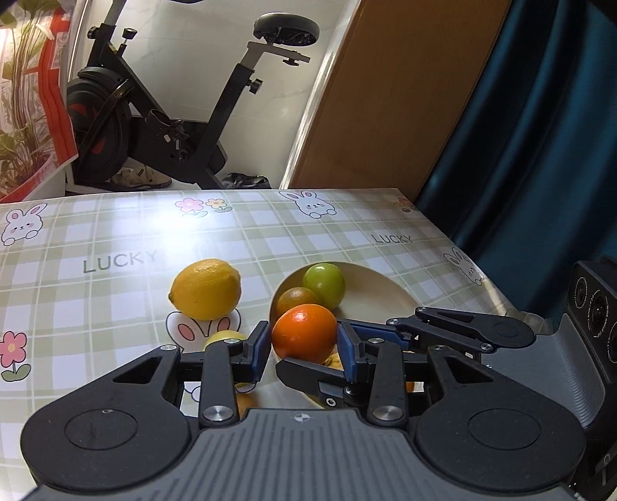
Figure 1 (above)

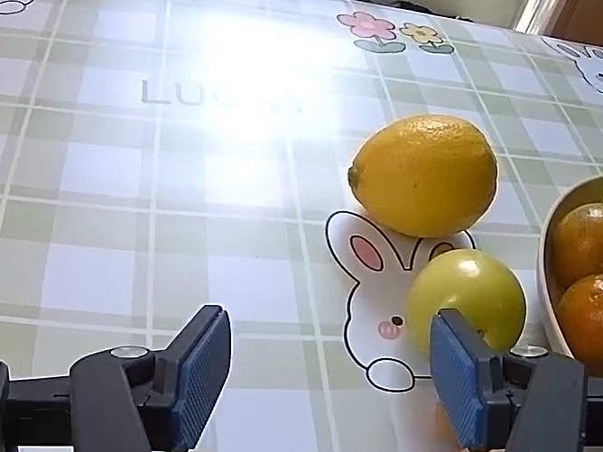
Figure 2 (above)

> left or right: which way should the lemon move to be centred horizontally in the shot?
Left.
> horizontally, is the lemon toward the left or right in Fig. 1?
Left.
